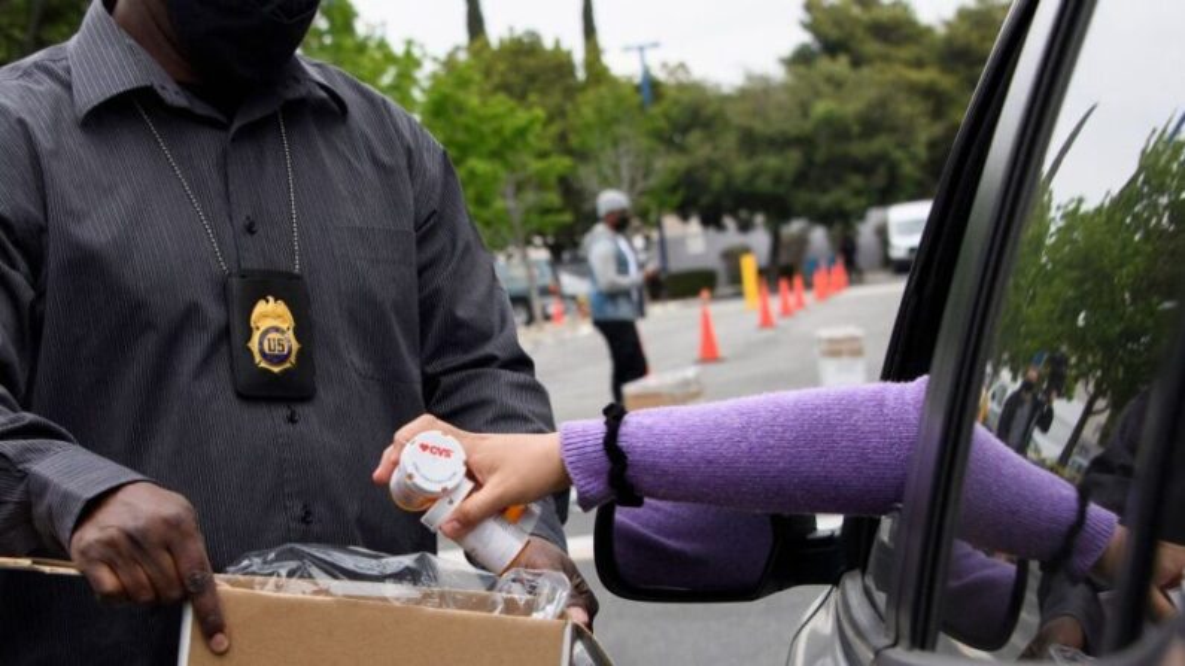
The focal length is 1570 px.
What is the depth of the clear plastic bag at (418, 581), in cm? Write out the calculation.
Edge pixels: (237, 561), (570, 594)
Actual span ≈ 37.4 cm
Apparent span = √((570 - 237)² + (594 - 561)²) = 335 px
Distance from the camera = focal length × actual span / apparent span = 1570 × 37.4 / 335 = 175.3 cm
